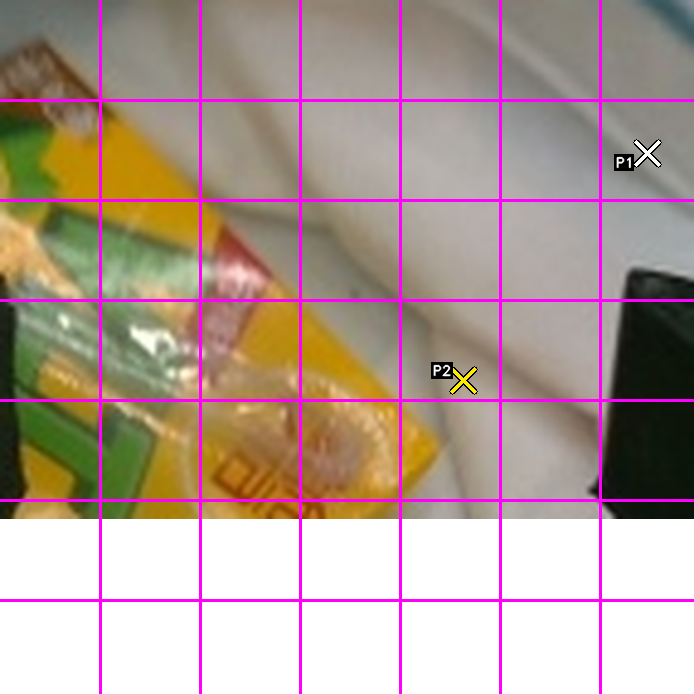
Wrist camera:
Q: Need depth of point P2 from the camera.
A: ~216 mm.
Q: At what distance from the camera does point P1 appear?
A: ~223 mm.
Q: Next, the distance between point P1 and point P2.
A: ~60 mm.
